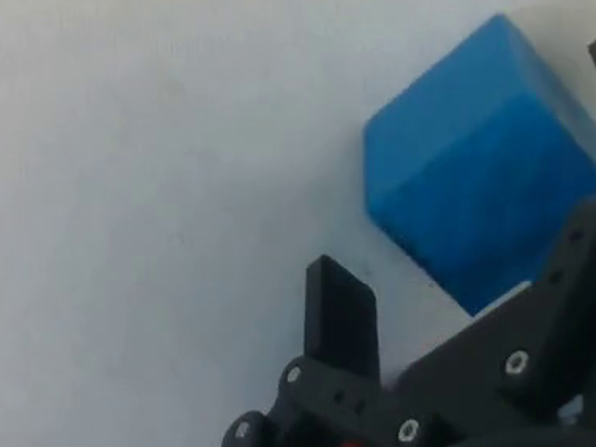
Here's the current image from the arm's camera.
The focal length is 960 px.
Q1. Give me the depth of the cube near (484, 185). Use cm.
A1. Close to 23.4 cm.

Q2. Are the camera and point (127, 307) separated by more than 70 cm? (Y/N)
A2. N

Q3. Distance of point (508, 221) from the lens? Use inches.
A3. 9.3 in.

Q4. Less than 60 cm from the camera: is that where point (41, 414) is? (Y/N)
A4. Y

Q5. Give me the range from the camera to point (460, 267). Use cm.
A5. It's about 24.7 cm away.

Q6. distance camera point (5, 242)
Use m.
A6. That's 0.307 m.

